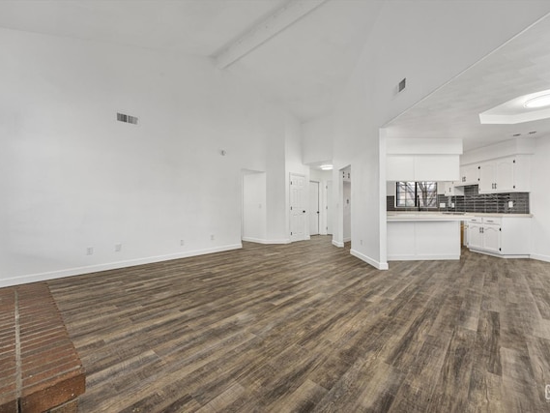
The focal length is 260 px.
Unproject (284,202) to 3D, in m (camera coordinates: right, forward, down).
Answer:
(0.28, 7.79, -0.12)

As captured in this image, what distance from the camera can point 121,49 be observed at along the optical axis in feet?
15.6

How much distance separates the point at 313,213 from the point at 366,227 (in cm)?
463

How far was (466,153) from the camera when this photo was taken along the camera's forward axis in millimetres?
6737

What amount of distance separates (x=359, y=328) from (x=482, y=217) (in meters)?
5.36

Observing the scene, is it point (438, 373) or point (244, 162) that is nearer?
point (438, 373)

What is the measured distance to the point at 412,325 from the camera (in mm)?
2461

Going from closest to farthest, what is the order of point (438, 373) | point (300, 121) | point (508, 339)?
point (438, 373)
point (508, 339)
point (300, 121)

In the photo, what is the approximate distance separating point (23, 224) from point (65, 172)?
0.94 metres

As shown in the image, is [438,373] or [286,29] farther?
[286,29]

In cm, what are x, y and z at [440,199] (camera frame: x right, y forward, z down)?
(433, 695, -18)

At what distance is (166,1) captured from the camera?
12.9 ft

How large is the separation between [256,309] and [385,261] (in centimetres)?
274

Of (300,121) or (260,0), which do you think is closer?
(260,0)

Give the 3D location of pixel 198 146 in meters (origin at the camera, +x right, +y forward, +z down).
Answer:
(-1.73, 5.97, -1.36)

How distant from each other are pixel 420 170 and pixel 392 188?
1416 mm

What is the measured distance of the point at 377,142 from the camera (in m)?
4.62

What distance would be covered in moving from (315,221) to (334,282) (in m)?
6.17

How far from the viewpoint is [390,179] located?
546cm

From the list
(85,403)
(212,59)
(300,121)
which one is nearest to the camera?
(85,403)

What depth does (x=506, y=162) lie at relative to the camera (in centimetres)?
570

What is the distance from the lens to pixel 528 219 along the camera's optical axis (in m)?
5.47

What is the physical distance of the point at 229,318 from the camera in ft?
8.58
